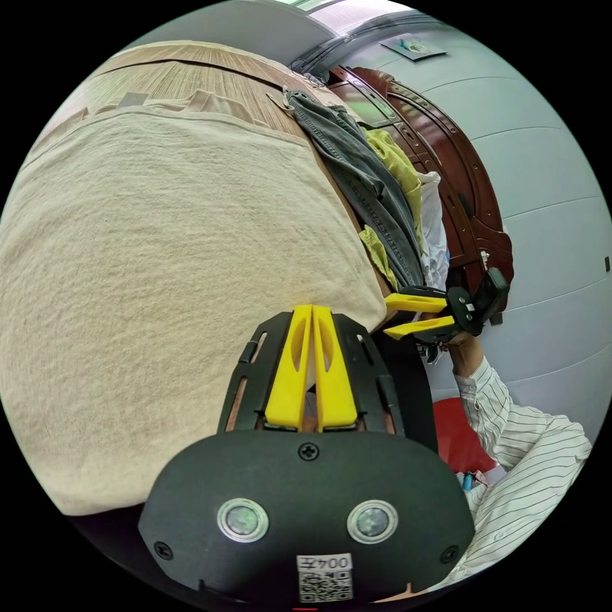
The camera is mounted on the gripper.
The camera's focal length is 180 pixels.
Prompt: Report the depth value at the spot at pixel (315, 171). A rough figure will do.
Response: 26 cm

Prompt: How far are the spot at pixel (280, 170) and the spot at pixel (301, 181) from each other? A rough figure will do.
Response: 4 cm

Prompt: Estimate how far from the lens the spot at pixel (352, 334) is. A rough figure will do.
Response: 10 cm

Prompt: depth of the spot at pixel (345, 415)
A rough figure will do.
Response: 6 cm

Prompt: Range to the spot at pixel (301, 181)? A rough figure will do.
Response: 23 cm

